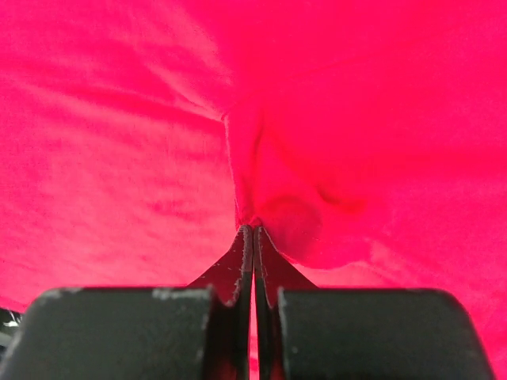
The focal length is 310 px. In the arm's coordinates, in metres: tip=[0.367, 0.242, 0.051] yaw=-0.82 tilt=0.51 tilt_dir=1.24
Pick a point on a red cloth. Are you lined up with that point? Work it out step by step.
Red cloth: pixel (360, 111)
Where the gripper would land: (265, 208)
Error right in the picture ≈ 0.045 m
Error up in the picture ≈ 0.052 m
Picture right, in the arm's axes = (cos(yaw), sin(yaw)) = (cos(-0.82), sin(-0.82)) = (0.682, -0.731)
Picture up, in the arm's axes = (-sin(yaw), cos(yaw)) = (0.731, 0.682)
Move = error right · picture right + error up · picture up = 0.045 · (0.682, -0.731) + 0.052 · (0.731, 0.682) = (0.069, 0.003) m
Goal = tip + move = (0.367, 0.242) + (0.069, 0.003) = (0.436, 0.245) m
Length of the move = √(0.069² + 0.003²) = 0.069 m
Lined up (within 0.02 m)? 0.069 ≥ 0.02, so no
